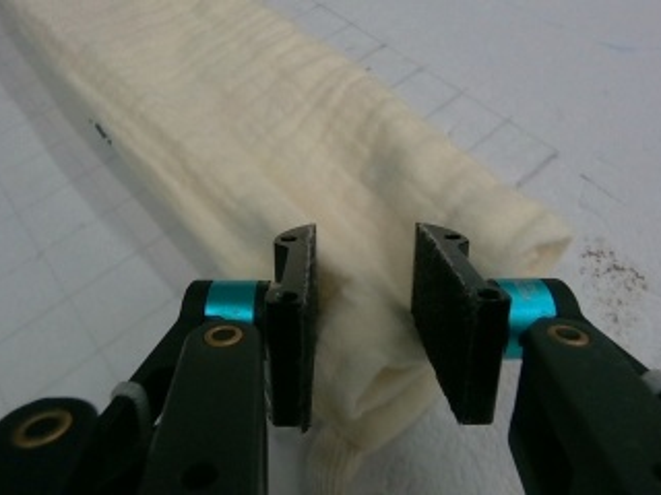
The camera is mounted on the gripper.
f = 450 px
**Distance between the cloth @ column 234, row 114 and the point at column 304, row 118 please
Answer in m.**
Approximately 0.021 m.

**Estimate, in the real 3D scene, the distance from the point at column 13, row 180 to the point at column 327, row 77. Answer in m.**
Approximately 0.109 m.

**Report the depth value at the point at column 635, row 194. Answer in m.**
Approximately 0.137 m.

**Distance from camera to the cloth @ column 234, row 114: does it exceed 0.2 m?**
No.

